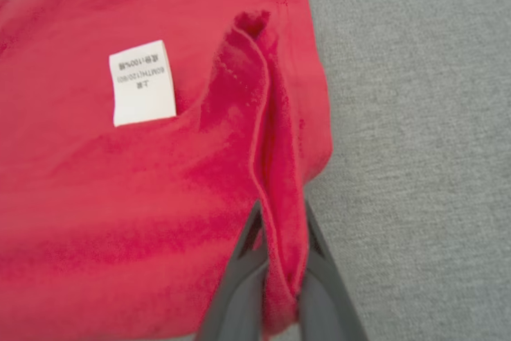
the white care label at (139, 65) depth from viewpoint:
14 centimeters
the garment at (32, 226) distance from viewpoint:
15 centimeters
